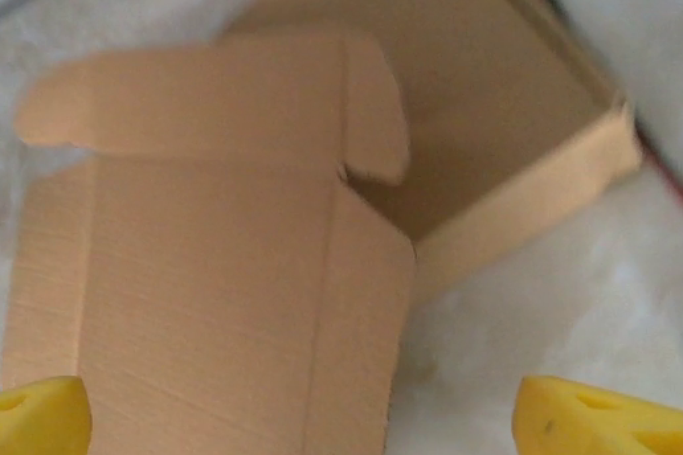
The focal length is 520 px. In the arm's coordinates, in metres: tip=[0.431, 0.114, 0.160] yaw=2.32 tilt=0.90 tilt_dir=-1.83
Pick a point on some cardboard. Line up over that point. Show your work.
Cardboard: pixel (524, 131)
Going straight down, the gripper lands at: (501, 374)
Error right in the picture ≈ 0.029 m
Error up in the picture ≈ 0.080 m
Picture right, in the arm's axes = (cos(yaw), sin(yaw)) = (cos(2.32), sin(2.32)) = (-0.681, 0.732)
Picture up, in the arm's axes = (-sin(yaw), cos(yaw)) = (-0.732, -0.681)
Move = error right * picture right + error up * picture up = 0.029 * (-0.681, 0.732) + 0.080 * (-0.732, -0.681) = (-0.078, -0.033) m
Target = tip + move = (0.431, 0.114) + (-0.078, -0.033) = (0.353, 0.081) m
Distance to move = sqrt((-0.078)^2 + (-0.033)^2) = 0.085 m
Lined up to begin with (within 0.02 m)? 0.085 >= 0.02, so no
